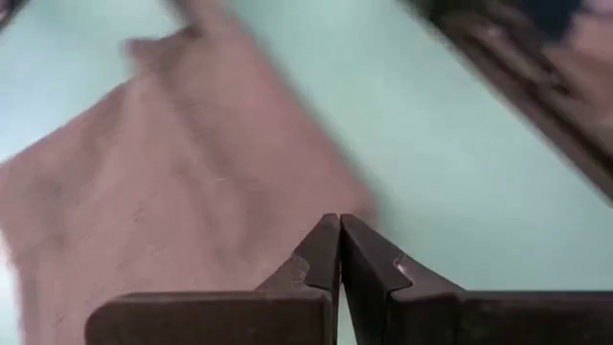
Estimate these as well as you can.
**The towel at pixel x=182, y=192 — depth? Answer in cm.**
21

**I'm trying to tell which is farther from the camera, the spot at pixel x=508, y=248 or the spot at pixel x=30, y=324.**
spot at pixel x=30, y=324

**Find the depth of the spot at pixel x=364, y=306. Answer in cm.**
7

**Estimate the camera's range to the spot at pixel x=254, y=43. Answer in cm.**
24

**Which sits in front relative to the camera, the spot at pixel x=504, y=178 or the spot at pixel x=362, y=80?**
spot at pixel x=504, y=178

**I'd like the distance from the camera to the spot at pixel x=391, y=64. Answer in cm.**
18

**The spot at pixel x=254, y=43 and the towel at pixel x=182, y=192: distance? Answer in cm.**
12

